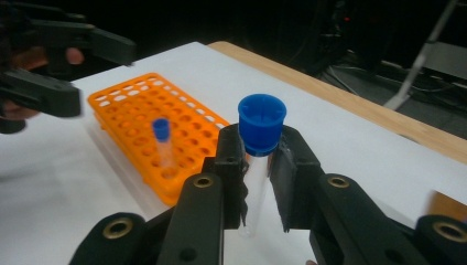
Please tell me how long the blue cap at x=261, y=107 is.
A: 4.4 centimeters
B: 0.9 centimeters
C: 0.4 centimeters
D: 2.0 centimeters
D
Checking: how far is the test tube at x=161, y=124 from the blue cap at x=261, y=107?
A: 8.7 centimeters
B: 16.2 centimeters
B
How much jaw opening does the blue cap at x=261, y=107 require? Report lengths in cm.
1.3 centimeters.
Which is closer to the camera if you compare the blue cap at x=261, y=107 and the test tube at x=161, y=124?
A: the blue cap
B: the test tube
A
